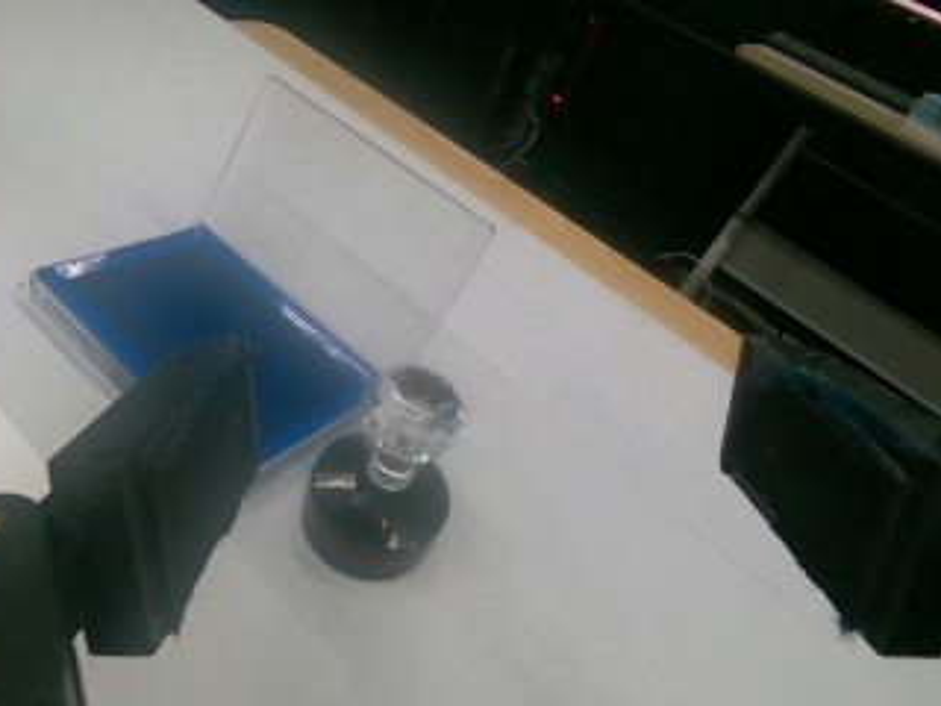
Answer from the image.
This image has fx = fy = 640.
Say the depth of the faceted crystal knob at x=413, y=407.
7.9 in

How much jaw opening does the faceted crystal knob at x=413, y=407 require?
1.3 in

